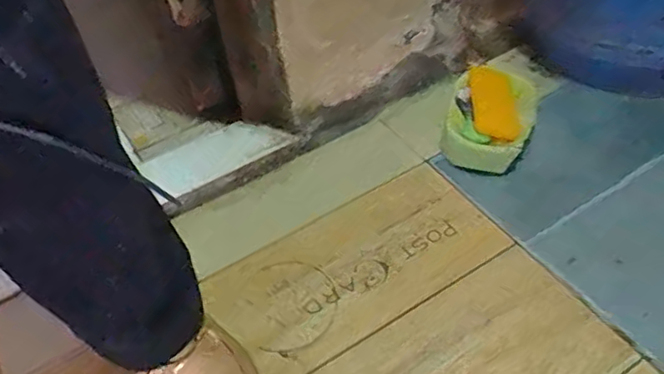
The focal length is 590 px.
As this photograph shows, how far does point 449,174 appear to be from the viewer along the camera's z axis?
25.76 inches

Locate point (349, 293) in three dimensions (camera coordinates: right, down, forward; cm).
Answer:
(1.7, 10.1, 56.2)

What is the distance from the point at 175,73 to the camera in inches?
29.08

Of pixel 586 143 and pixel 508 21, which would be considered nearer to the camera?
pixel 586 143

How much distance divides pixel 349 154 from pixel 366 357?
0.840 feet

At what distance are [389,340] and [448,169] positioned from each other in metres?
0.22

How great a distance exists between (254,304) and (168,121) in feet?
0.93

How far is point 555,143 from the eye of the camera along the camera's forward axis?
675 mm

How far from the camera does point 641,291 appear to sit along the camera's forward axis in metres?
0.56

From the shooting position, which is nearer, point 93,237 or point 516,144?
point 93,237

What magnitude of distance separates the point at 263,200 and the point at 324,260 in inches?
4.30

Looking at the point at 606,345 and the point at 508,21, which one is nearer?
the point at 606,345

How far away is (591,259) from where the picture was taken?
0.58m

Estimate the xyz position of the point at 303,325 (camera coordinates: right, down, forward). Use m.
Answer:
(-0.026, 0.127, 0.544)

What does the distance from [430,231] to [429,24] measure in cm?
24.1

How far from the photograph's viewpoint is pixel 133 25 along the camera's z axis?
0.75 metres

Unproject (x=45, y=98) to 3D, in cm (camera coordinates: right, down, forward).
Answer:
(-17.2, -5.3, 35.6)

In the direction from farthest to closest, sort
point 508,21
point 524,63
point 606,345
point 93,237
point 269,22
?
point 508,21
point 524,63
point 269,22
point 606,345
point 93,237

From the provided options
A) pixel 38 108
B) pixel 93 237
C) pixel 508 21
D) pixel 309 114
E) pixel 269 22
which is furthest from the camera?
pixel 508 21

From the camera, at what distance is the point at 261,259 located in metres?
0.60

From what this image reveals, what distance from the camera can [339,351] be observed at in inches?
20.65

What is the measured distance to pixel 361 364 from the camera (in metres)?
0.52

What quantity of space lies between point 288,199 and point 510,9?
0.43m
